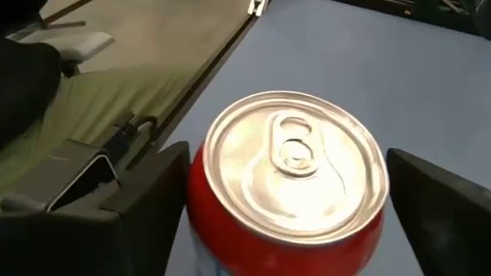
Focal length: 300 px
Question: how far to the silver-topped can from the fingertips
I need it in cm. Leave out the unit.
Answer: 3.0

